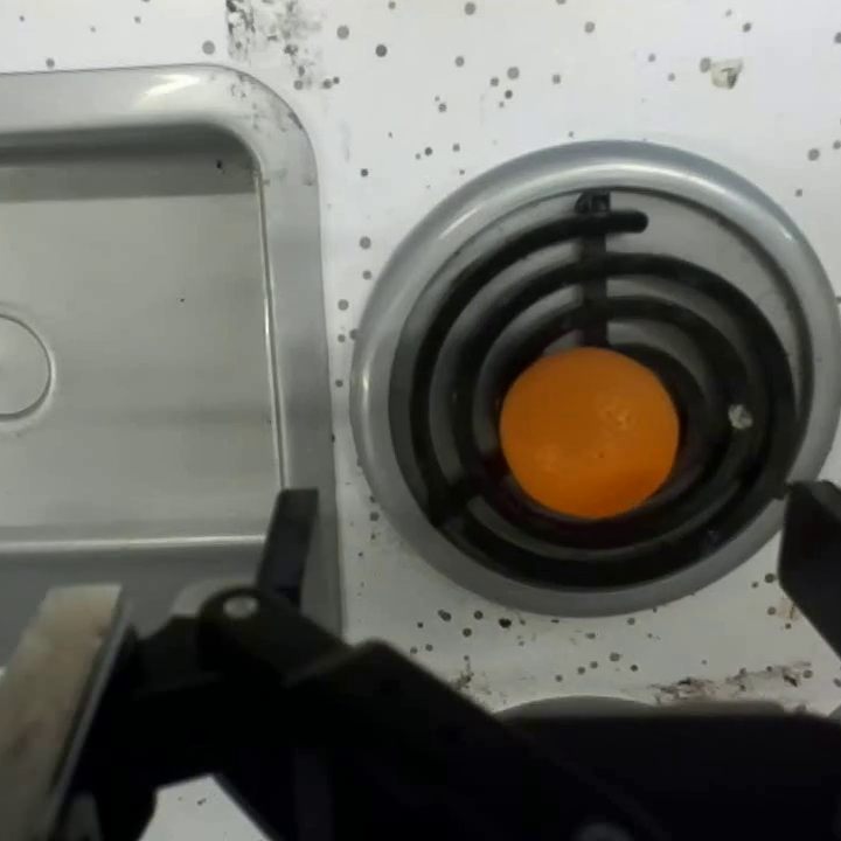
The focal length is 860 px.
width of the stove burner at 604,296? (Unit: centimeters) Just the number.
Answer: 9.9
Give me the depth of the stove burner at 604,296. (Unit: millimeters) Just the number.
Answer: 215
